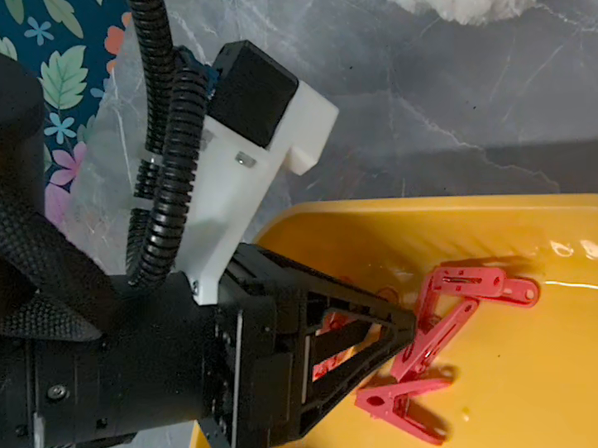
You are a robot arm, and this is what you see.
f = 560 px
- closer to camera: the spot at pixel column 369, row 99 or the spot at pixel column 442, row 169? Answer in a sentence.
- It's the spot at pixel column 442, row 169.
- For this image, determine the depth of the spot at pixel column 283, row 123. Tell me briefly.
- Roughly 8.5 inches.
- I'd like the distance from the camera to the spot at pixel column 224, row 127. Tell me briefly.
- 8.3 inches or so.
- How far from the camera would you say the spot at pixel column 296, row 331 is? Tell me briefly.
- Around 8.2 inches.
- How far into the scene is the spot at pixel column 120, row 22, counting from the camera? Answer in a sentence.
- The depth is 30.8 inches.
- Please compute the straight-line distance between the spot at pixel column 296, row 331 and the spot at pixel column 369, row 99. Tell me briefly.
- Close to 8.4 inches.
